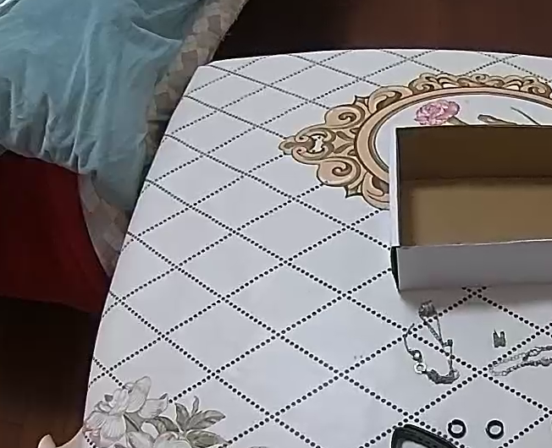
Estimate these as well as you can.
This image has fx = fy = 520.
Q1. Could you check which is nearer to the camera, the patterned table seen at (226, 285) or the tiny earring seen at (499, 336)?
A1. The tiny earring

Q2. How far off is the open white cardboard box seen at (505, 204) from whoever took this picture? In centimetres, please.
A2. Roughly 43.5 cm

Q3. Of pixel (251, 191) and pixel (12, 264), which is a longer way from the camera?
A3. Pixel (12, 264)

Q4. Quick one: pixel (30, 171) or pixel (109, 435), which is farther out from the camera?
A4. Pixel (30, 171)

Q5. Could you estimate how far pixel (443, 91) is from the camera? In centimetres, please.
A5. Roughly 53.8 cm

